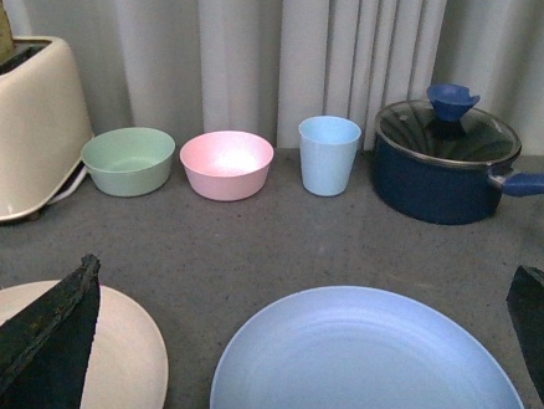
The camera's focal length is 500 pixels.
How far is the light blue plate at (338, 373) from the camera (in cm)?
37.9
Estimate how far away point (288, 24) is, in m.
0.640
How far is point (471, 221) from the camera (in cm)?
57.8
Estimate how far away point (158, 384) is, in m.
0.363
